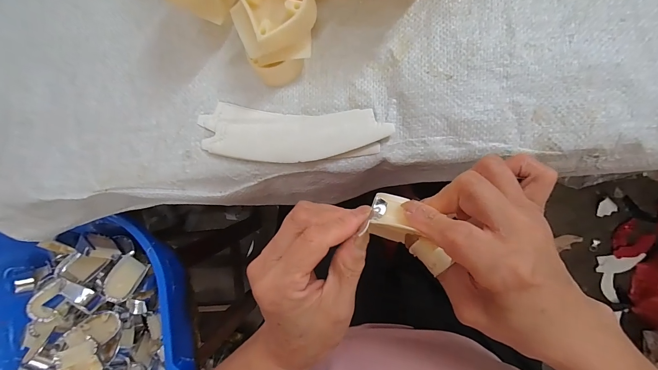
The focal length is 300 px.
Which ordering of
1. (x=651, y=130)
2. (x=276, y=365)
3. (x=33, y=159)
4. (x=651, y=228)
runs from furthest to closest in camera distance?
1. (x=651, y=228)
2. (x=33, y=159)
3. (x=651, y=130)
4. (x=276, y=365)

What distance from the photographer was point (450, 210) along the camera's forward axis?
0.185 meters

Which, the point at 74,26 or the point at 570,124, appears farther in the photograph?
the point at 74,26

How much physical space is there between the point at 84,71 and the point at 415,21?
329mm

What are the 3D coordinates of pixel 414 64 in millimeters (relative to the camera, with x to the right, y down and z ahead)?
(70, -100, 244)

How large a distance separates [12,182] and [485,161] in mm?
428

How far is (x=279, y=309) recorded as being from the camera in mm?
166

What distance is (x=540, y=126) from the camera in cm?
23.4

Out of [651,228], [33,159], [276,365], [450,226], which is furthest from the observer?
[651,228]

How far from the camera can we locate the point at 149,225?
1.049 m

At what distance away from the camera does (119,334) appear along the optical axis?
0.457 metres

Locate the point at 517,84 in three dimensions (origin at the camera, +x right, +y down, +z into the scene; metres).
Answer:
(0.148, -0.079, 0.232)

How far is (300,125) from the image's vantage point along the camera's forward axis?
254 mm

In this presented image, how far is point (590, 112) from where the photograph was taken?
0.227m

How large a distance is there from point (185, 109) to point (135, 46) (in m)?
0.084

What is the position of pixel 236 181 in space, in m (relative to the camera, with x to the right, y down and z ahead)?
(-0.087, -0.003, 0.280)

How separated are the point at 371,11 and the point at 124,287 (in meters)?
0.511

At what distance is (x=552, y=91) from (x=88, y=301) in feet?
1.999

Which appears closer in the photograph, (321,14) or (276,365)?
(276,365)

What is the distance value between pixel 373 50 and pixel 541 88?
0.447 ft

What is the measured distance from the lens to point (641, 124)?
222 mm

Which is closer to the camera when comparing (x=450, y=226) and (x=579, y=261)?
(x=450, y=226)

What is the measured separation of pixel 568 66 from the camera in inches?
8.90
